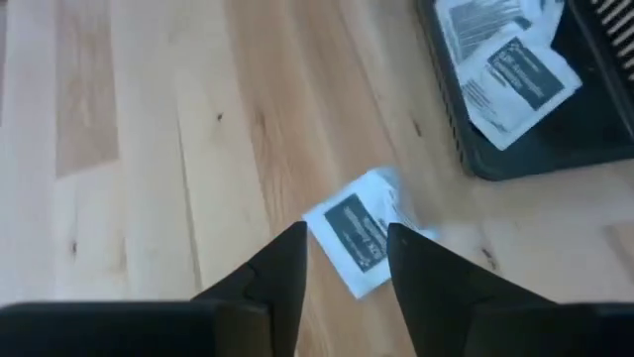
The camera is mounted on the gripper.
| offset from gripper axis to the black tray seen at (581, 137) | 12 centimetres to the right, then 2 centimetres up |
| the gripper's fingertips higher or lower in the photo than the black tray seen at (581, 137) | lower |
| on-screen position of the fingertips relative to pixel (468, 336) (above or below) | above |
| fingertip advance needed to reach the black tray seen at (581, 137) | 6 centimetres |
